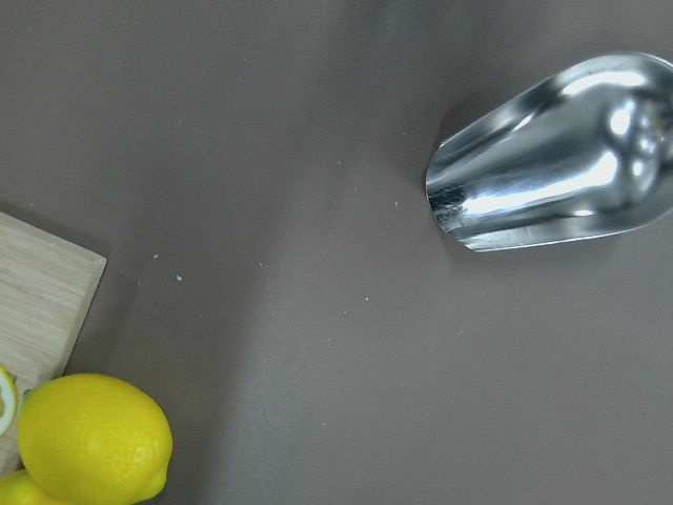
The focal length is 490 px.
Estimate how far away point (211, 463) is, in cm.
31.8
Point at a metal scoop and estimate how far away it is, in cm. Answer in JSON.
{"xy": [557, 179], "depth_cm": 27.9}
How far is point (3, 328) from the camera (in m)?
0.290
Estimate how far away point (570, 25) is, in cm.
29.6
